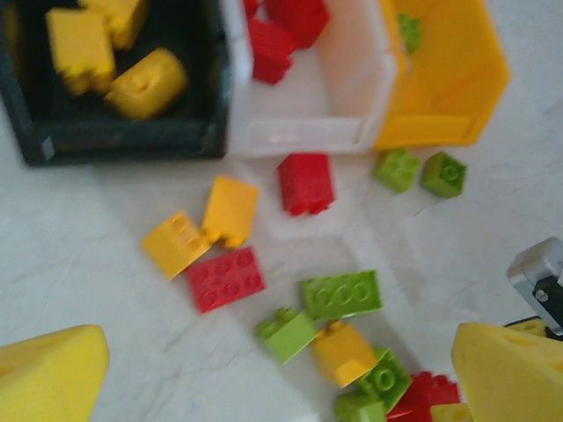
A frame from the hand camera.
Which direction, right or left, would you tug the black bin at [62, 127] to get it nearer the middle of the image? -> right
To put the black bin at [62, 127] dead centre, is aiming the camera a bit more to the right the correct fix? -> no
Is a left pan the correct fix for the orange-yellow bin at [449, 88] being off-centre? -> no
